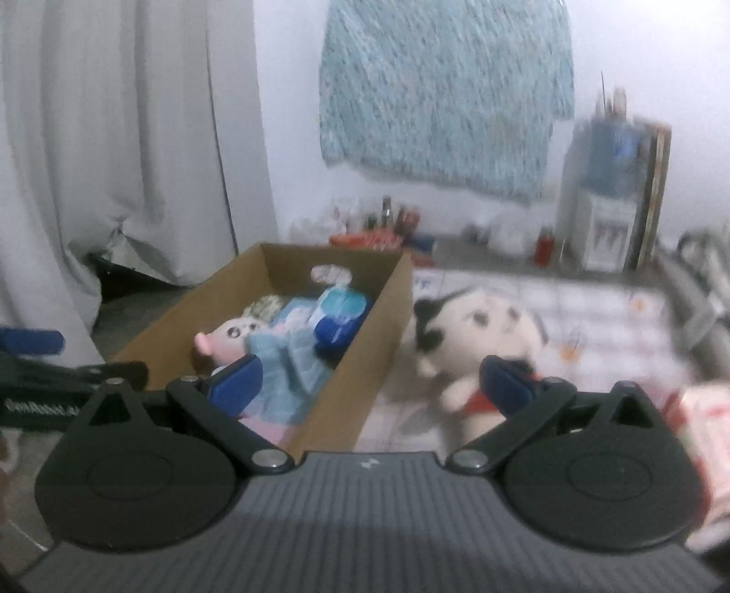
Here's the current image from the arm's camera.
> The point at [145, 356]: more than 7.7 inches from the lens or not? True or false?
true
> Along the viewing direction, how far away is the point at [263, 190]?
about 147.7 centimetres
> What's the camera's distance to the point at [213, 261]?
about 153.9 centimetres
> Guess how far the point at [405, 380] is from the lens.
about 46.1 centimetres
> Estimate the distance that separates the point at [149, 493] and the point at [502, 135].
about 182.1 centimetres
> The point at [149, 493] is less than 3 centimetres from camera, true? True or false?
false
